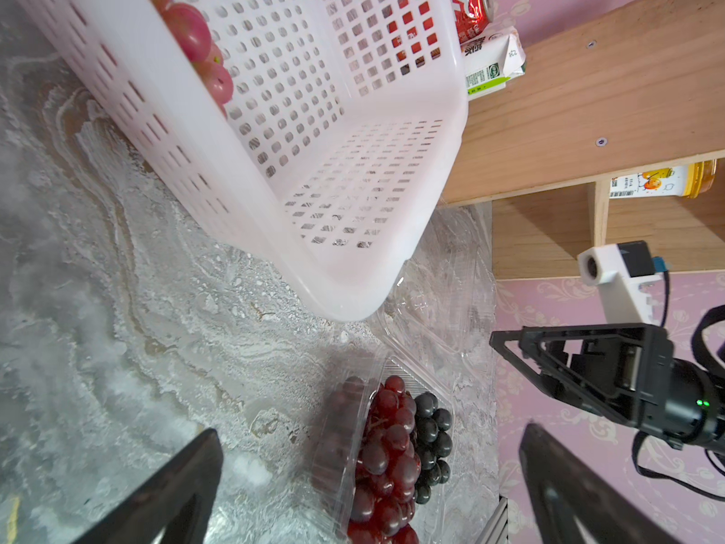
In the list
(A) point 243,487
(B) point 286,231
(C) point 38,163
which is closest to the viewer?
(B) point 286,231

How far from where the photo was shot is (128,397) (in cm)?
14.9

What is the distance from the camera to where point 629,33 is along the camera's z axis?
0.329 m

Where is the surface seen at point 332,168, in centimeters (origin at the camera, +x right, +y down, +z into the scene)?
(-2.2, -7.3, 22.9)

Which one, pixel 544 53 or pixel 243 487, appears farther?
pixel 544 53

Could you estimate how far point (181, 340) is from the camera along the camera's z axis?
0.553 feet

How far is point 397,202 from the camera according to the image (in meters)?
0.174

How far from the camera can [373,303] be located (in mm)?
131

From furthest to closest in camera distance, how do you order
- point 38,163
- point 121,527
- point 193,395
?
point 193,395, point 38,163, point 121,527

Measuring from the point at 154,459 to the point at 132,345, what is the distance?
54 mm

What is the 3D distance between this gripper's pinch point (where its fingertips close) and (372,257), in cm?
7.3

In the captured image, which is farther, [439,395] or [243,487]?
[439,395]

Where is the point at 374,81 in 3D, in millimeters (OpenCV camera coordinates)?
(11, -163, 276)

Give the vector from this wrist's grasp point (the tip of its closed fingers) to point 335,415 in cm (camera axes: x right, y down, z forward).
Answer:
(-2.4, 5.4, 14.3)

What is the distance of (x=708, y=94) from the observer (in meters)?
0.275

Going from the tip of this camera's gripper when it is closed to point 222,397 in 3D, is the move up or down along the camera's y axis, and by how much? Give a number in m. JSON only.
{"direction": "down", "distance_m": 0.020}

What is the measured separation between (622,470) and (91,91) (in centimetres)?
92.3

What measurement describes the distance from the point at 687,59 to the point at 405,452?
0.441 metres

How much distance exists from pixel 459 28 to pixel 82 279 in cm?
39.6

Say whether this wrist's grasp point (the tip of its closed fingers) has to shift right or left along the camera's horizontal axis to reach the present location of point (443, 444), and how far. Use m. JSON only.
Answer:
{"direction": "right", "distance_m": 0.069}

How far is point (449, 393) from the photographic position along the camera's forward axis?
467 mm

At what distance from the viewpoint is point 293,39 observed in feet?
0.787

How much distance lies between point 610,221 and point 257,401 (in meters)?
0.735

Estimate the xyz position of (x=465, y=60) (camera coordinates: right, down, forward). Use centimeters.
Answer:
(11.8, -22.6, 34.2)

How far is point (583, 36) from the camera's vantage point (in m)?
0.360

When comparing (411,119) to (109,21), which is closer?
(109,21)

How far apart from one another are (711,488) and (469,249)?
0.592 metres
